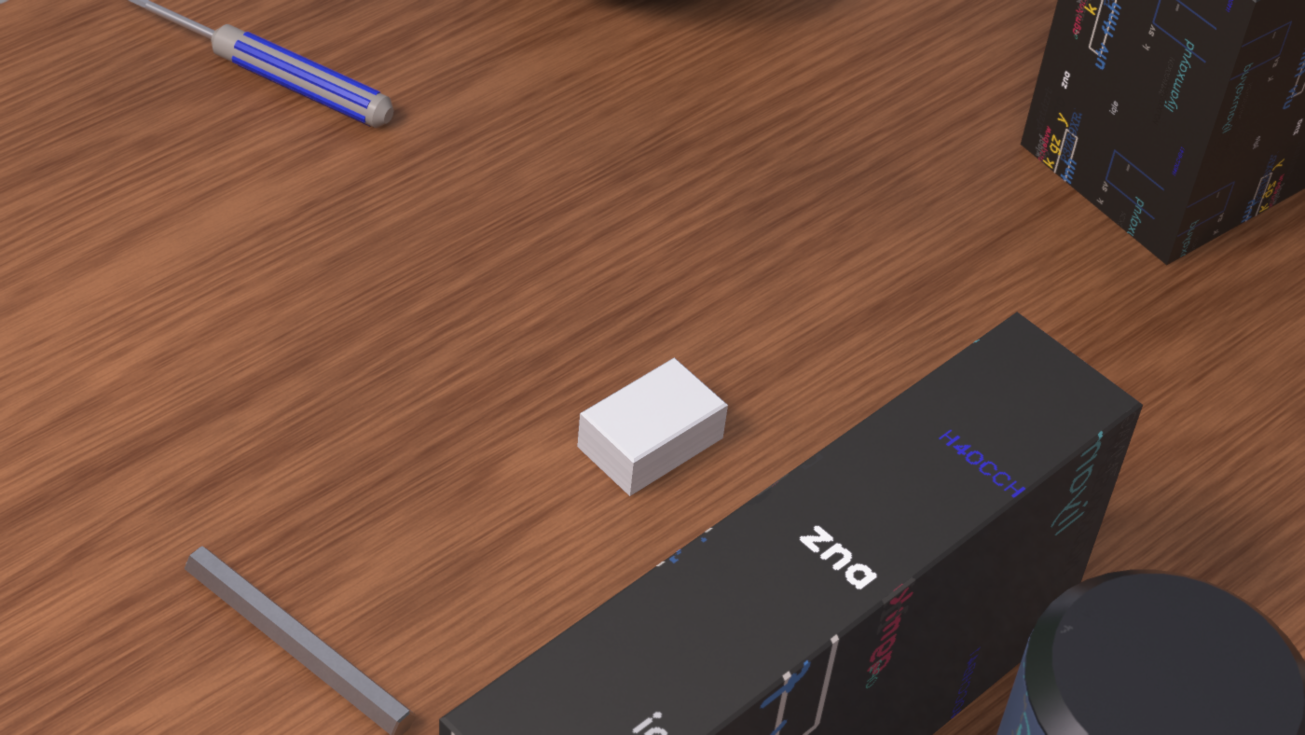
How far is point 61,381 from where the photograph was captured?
2.006ft

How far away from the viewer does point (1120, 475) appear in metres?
0.618

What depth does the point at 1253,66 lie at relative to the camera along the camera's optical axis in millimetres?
626

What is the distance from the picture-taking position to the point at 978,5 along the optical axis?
75.2 centimetres

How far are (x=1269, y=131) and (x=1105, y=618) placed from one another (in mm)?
285

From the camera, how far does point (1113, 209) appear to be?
2.240 ft

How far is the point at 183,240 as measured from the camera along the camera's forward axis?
0.651 metres

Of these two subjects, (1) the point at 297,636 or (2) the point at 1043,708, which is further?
(1) the point at 297,636

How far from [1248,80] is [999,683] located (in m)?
0.185

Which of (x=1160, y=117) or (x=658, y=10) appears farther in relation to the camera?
(x=658, y=10)

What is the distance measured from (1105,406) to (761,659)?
0.358ft

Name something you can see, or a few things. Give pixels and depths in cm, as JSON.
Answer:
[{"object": "screwdriver", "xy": [288, 69], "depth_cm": 69.0}, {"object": "block", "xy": [652, 426], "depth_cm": 59.7}]

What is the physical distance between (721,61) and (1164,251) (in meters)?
0.151

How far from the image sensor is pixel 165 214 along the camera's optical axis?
2.157ft

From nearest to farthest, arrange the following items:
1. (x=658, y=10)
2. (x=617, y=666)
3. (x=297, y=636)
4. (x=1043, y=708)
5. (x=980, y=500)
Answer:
(x=1043, y=708), (x=617, y=666), (x=980, y=500), (x=297, y=636), (x=658, y=10)

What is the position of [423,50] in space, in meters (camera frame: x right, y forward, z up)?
(-0.071, 0.715, 0.098)

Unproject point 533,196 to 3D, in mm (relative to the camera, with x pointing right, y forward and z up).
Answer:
(-35, 674, 50)

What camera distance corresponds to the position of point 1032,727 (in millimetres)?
407
